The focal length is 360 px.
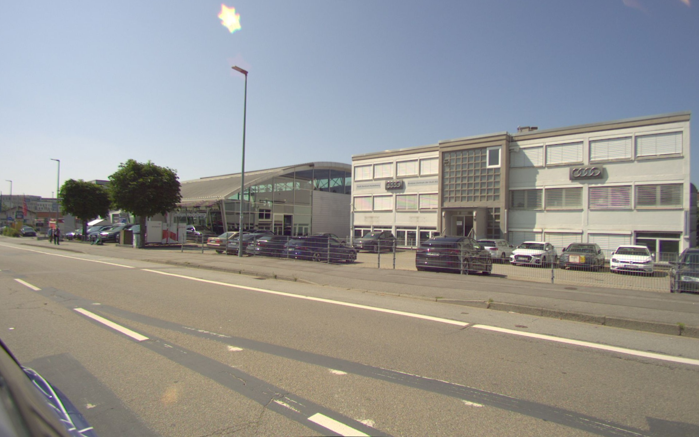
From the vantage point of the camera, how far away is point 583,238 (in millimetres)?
24387

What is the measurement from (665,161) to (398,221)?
18.8m

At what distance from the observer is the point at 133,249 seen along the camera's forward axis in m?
27.3

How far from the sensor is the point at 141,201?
27236 millimetres

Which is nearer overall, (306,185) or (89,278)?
(89,278)

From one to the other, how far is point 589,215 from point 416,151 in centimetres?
1408

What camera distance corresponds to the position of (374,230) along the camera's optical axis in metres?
35.2

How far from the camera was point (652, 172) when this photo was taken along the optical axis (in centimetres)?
2215

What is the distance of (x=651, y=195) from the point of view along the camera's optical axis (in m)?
27.3

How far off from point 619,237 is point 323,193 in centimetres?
3081

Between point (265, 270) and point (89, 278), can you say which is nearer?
point (89, 278)

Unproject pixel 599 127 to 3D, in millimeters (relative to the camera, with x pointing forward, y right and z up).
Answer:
(23930, 16797, 5740)

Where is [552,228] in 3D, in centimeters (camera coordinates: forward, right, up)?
(2549, 1462, -77)

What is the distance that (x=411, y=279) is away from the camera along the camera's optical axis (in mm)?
10975

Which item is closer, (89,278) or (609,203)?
(89,278)

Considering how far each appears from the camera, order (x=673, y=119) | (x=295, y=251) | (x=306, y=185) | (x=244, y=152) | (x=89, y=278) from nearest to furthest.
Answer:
1. (x=89, y=278)
2. (x=295, y=251)
3. (x=244, y=152)
4. (x=673, y=119)
5. (x=306, y=185)

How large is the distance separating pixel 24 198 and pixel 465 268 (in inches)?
3776

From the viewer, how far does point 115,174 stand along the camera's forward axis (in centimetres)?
2895

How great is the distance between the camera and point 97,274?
1242 centimetres

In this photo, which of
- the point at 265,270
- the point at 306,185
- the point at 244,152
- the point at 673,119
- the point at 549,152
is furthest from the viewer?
the point at 306,185

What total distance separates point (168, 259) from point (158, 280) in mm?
8728

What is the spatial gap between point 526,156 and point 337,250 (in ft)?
63.1

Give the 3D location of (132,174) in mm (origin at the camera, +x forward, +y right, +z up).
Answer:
(27236, -15847, 3113)
